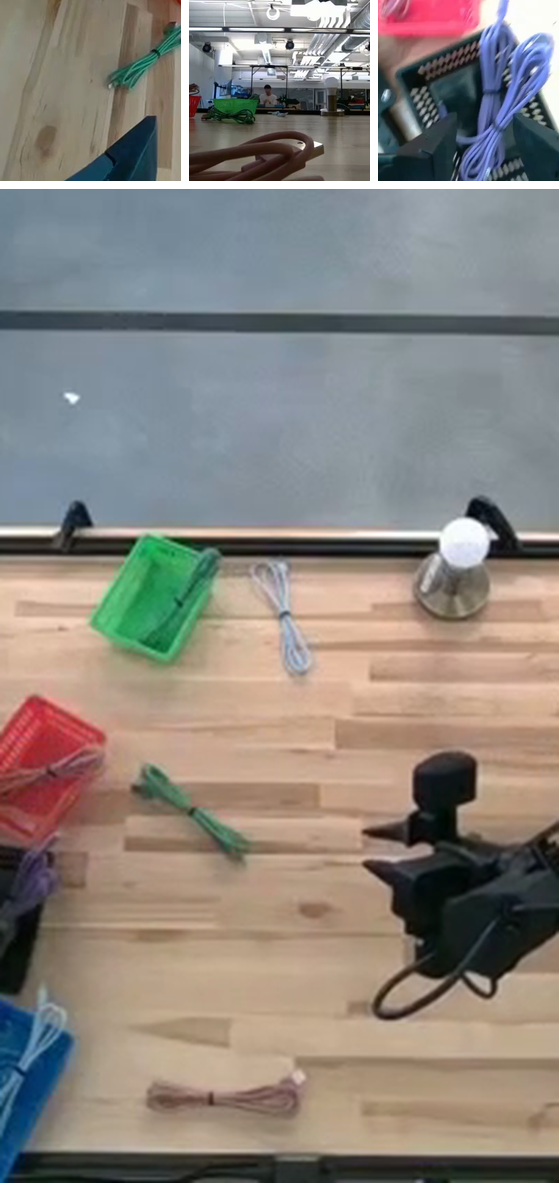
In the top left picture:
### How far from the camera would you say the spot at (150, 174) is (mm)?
86

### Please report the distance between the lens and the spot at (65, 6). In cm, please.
38.1

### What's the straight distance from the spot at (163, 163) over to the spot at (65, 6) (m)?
0.237

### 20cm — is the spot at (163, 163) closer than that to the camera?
No.

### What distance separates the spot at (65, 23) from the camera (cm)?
37.2

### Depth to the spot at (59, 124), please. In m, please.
0.325

